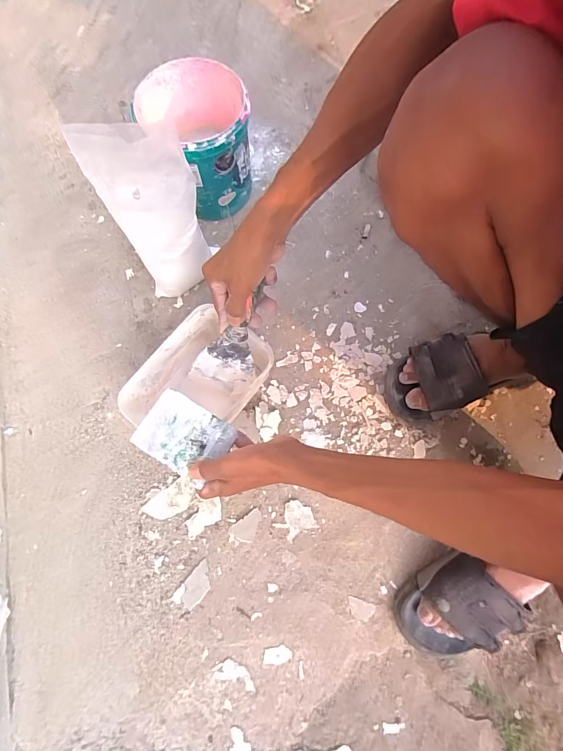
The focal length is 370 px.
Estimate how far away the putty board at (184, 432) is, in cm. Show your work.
Edge pixels: (153, 405), (227, 453)
Actual size ~ 10.5 cm
Size in pixels = sqrt((227 - 153)**2 + (453 - 405)**2) = 88 px
Depth = focal length * actual size / size in pixels = 370 * 10.5 / 88 = 44.1 cm
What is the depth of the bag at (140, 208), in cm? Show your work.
Edge pixels: (76, 124), (180, 296)
Actual size ~ 28.5 cm
Size in pixels = sqrt((180 - 76)**2 + (296 - 124)**2) = 201 px
Depth = focal length * actual size / size in pixels = 370 * 28.5 / 201 = 52.5 cm
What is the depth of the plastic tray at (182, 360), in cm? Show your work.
Edge pixels: (214, 311), (121, 414)
Actual size ~ 20.4 cm
Size in pixels = sqrt((214 - 121)**2 + (414 - 311)**2) = 139 px
Depth = focal length * actual size / size in pixels = 370 * 20.4 / 139 = 54.3 cm
